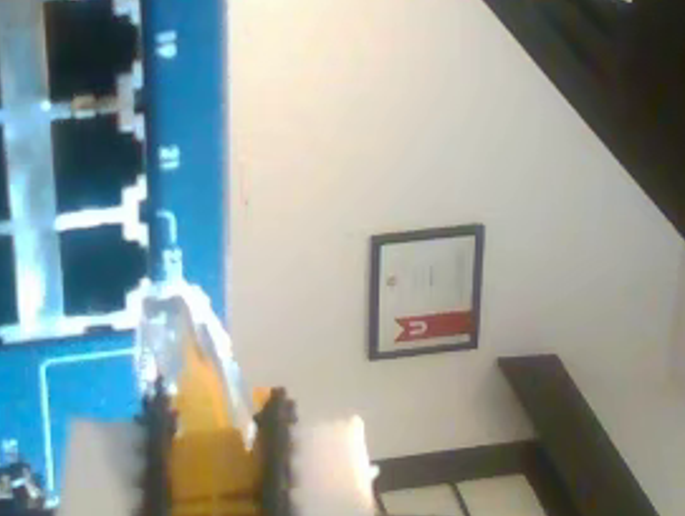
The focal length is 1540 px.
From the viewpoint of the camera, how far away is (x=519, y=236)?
3331 millimetres

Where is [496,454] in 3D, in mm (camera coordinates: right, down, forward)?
(325, 413, 3372)

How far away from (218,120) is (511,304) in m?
3.294

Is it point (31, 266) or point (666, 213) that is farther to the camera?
point (666, 213)

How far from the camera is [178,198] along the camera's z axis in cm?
17.2

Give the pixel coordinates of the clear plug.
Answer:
(180, 332)

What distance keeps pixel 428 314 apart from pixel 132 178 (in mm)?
3241

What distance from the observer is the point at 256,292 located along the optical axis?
3.249 meters

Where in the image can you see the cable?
[208,489]

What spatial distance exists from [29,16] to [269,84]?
2.812 metres

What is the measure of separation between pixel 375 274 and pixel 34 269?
3125 mm

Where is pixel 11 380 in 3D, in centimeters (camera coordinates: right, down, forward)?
(-3.8, 1.4, 17.9)

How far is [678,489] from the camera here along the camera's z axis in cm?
338.7

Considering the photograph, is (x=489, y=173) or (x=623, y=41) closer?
(x=623, y=41)

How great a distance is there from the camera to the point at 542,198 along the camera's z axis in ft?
10.770

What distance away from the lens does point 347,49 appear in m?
2.942

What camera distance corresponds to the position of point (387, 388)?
3.493 m

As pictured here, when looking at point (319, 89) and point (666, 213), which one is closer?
point (666, 213)

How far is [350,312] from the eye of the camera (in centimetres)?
334.5
